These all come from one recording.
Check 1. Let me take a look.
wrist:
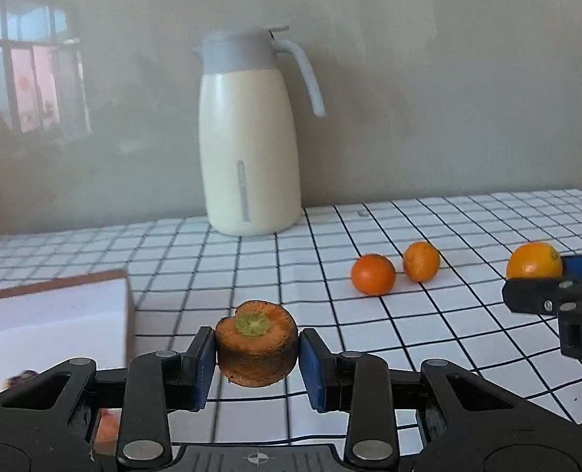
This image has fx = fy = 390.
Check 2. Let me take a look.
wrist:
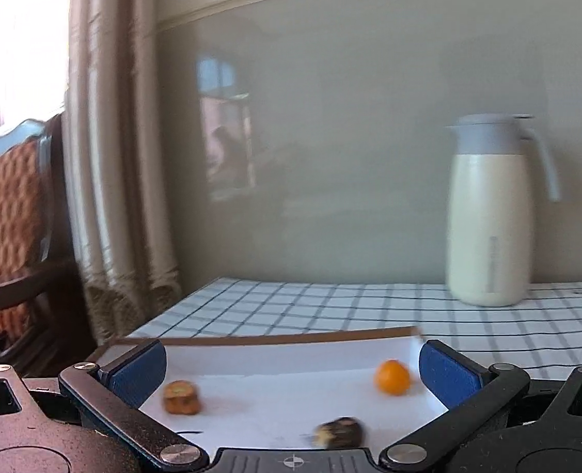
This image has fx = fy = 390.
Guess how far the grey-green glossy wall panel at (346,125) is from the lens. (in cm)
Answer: 64.3 cm.
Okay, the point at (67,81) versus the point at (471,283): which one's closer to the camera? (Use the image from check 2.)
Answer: The point at (471,283).
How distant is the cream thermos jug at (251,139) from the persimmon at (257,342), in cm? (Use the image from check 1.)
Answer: 36.9 cm.
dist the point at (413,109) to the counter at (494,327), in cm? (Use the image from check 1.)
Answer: 40.6 cm.
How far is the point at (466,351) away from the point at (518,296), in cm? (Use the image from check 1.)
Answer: 12.2 cm.
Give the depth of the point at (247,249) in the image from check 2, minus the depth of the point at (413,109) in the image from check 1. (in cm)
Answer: 15.2 cm.
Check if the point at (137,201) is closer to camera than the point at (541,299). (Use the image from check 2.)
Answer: No.
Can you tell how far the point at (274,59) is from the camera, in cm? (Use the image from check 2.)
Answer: 66.1 cm.
